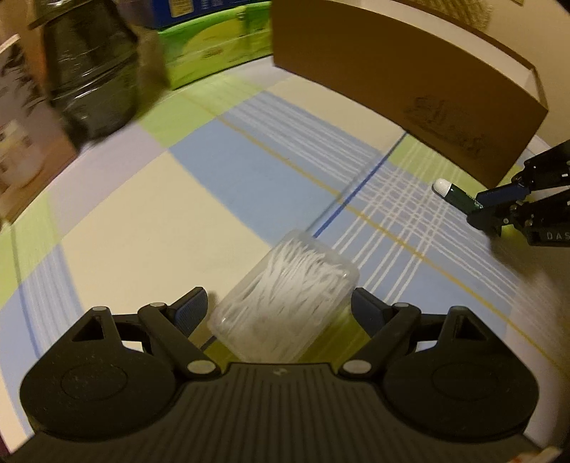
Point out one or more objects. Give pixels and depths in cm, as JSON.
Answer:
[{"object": "cotton swab box", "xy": [285, 296], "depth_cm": 15.0}]

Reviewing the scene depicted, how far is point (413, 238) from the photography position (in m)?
0.192

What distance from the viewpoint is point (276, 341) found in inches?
5.31

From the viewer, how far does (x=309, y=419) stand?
0.143 ft

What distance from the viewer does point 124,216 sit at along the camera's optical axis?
205 millimetres

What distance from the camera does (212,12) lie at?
259 mm

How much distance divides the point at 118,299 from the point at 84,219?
9.7 cm

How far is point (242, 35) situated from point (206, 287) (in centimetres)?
34.2

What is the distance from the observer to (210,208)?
0.208 m

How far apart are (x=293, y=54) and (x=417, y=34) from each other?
17.5cm

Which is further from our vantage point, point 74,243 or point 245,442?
point 74,243

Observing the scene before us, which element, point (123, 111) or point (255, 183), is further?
point (123, 111)

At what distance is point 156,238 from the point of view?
194mm

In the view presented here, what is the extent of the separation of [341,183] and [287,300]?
4.61 inches

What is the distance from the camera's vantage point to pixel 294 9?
0.241m

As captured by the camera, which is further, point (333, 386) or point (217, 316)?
point (217, 316)

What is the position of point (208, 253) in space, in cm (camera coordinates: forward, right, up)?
(18.7, -5.2, -1.9)

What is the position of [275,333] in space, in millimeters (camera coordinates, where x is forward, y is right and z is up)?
(137, -2, -58)
